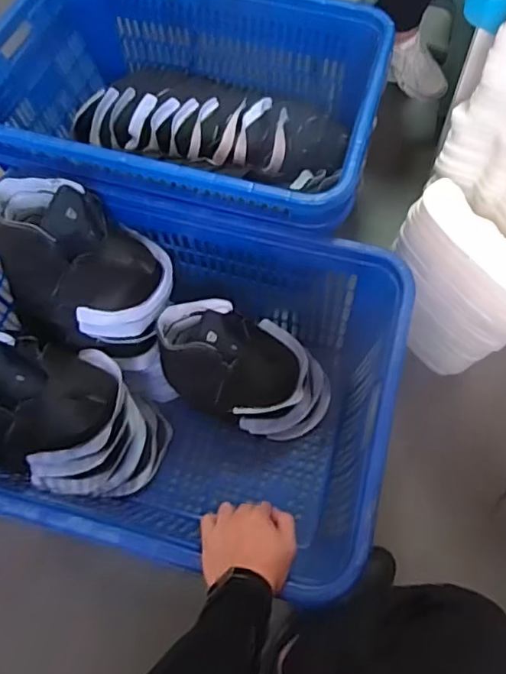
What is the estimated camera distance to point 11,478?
106.8 cm

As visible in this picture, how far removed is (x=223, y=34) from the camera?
1.194 meters

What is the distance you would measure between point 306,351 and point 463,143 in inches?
20.92

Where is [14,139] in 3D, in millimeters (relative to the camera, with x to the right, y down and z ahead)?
(-415, -353, 969)

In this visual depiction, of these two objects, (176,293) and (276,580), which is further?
(176,293)

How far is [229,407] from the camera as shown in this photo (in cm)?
106.8

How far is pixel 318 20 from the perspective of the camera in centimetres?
106.3

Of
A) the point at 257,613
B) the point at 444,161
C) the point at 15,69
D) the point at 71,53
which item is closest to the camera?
the point at 257,613

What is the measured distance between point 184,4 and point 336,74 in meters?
0.378

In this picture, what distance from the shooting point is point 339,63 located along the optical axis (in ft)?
3.717

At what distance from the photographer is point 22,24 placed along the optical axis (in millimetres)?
1085

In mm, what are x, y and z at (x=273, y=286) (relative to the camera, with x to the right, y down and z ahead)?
(44, -107, 1084)

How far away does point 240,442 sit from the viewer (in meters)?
1.182

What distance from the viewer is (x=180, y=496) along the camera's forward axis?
1158 mm

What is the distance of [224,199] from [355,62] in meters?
0.493

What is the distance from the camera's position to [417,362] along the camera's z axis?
122.4cm

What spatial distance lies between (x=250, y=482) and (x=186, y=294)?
1.298 feet

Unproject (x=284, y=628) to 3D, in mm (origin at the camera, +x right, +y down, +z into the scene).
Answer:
(63, 482, 1019)

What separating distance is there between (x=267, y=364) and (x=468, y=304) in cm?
38.9

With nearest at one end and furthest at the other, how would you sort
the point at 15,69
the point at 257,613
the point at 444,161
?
the point at 257,613
the point at 444,161
the point at 15,69

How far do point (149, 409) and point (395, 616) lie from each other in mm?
671

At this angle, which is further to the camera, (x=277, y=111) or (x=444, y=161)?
(x=277, y=111)

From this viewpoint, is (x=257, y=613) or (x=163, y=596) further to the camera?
(x=163, y=596)
